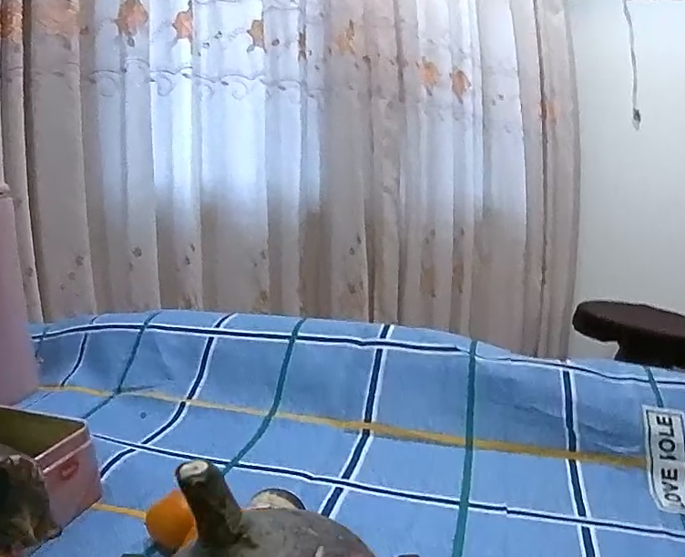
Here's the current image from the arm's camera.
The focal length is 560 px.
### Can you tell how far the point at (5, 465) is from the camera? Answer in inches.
5 inches.

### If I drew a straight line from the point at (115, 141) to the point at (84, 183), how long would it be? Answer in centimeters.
12 centimeters.

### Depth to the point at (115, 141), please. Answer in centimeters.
113 centimeters.

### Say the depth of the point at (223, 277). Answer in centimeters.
138 centimeters.

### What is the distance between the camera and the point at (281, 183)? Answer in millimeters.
1433 millimeters.

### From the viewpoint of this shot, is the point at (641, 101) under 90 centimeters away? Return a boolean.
False

